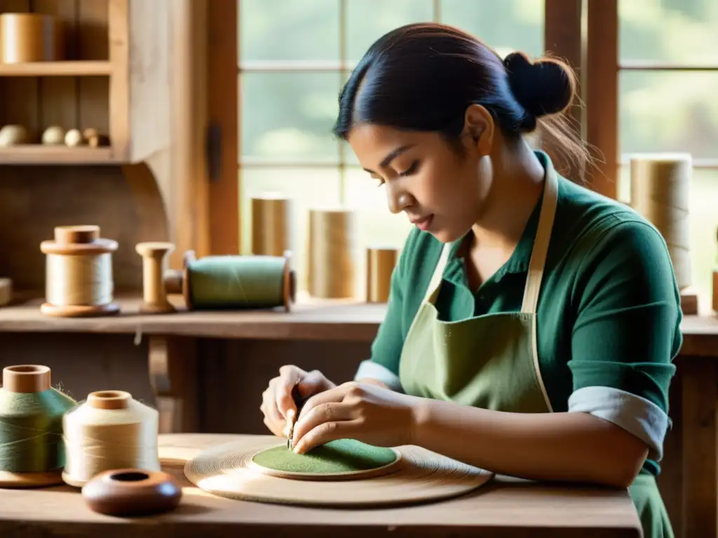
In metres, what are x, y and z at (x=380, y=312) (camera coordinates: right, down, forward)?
(0.06, 0.11, 2.68)

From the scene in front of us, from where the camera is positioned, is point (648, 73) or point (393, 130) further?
point (648, 73)

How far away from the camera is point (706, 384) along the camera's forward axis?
259 centimetres

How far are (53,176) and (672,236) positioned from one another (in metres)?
1.71

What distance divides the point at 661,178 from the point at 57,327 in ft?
5.08

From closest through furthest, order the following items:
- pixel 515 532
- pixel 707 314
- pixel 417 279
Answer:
pixel 515 532 → pixel 417 279 → pixel 707 314

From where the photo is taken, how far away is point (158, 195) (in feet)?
9.49

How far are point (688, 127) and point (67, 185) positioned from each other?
68.8 inches

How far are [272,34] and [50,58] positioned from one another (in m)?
0.63

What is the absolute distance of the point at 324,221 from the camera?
280 cm

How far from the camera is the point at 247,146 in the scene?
9.86 ft

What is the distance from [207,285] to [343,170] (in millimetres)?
576

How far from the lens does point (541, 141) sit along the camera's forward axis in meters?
2.60

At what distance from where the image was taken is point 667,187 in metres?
2.61

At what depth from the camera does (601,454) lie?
5.18ft

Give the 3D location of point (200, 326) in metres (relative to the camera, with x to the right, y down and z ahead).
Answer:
(-0.39, 0.14, 2.56)

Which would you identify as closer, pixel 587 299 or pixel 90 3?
pixel 587 299

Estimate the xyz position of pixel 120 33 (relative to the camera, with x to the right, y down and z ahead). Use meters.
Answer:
(-0.59, -0.59, 2.58)

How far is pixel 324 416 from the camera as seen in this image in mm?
1617

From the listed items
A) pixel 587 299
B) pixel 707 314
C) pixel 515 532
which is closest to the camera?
pixel 515 532

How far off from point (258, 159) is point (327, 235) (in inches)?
14.3

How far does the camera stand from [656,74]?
2846 millimetres

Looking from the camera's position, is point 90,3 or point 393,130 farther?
point 90,3
